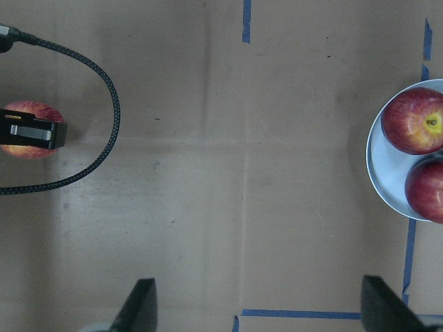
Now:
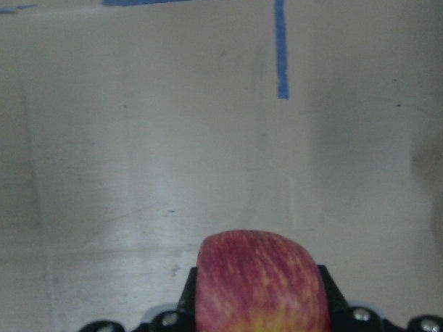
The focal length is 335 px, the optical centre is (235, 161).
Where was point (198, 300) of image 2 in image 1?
on the gripper
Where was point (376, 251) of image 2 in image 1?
[304, 164]
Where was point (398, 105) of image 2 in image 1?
[329, 56]
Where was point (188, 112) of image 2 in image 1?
[175, 46]
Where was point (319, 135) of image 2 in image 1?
[270, 72]
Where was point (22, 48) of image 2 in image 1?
out of view
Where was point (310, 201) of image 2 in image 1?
[259, 121]
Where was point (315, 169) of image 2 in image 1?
[265, 98]
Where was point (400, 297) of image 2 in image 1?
[319, 200]
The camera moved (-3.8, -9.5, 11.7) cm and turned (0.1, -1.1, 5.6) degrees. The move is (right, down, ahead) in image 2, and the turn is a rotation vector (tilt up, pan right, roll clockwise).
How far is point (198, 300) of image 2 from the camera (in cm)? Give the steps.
Match in image 1: it moves with the camera, so can't triangulate
Depth ≈ 11.6 cm
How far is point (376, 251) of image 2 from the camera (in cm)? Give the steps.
Match in image 1: (304, 164)
Lens distortion: small
Without the rotation = (304, 164) rotated by (-0.1, 1.1, -5.6) degrees = (311, 158)
Parallax in y = 158 - 251 = -93 px
Pixels from centre = 158 - 161 = -3 px
Depth = (focal length · move down - pixels from centre · move ahead) / parallax = (335 · (-9.5) - (-3) · 11.7) / (-93) = (-3182.5 - (-35.1)) / (-93) = -3147.4 / (-93) = 33.8 cm
